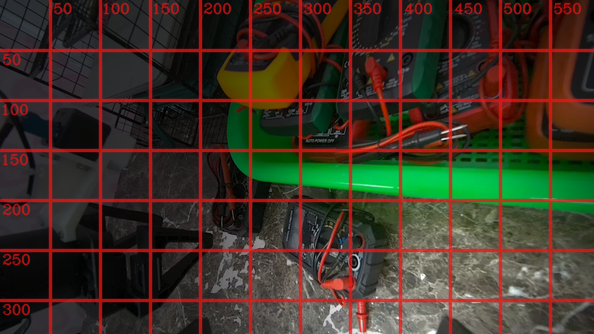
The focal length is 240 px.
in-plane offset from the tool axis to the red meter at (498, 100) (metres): right 0.122, up 0.069
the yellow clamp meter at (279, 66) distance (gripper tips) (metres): 0.157
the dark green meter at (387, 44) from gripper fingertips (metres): 0.181
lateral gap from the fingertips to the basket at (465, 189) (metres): right 0.075
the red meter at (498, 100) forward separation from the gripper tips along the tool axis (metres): 0.117
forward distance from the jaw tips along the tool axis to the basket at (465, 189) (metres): 0.054
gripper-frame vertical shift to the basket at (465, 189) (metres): up 0.034
